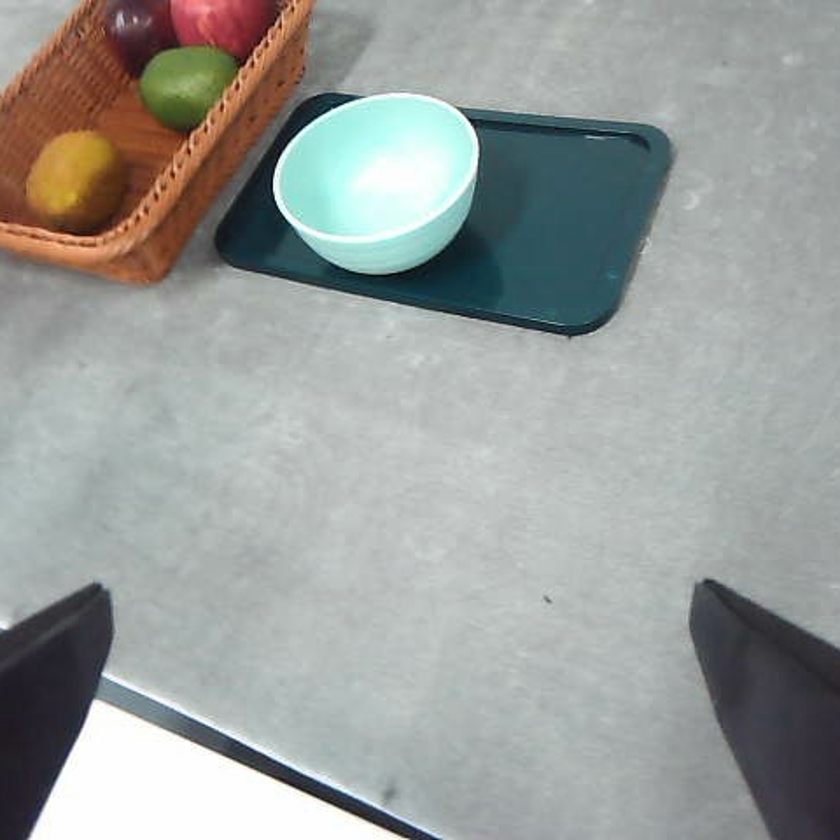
Input: Can the hand, opened 0.2 meters, get around the teal bowl?
[1] Yes
[2] No
Output: [1]
Input: If you stretched a string from the tabletop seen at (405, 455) straight to the teal bowl seen at (375, 181), how long would it be?
[1] 0.193 meters
[2] 0.128 meters
Output: [1]
Input: ok so the teal bowl and the tabletop, which one is further away from the camera in this shot
[1] the teal bowl
[2] the tabletop
Output: [1]
